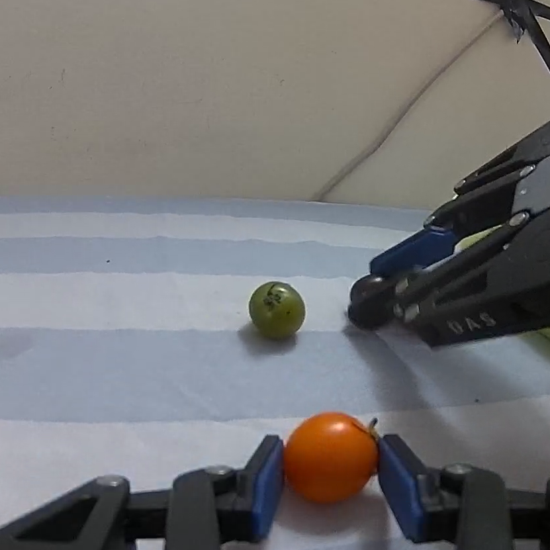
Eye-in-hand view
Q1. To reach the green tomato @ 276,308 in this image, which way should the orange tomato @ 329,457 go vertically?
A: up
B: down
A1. A

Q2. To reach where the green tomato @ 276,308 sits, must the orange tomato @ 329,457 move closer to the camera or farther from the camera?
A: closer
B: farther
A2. B

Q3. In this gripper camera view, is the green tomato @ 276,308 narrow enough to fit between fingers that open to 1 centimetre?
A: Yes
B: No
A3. B

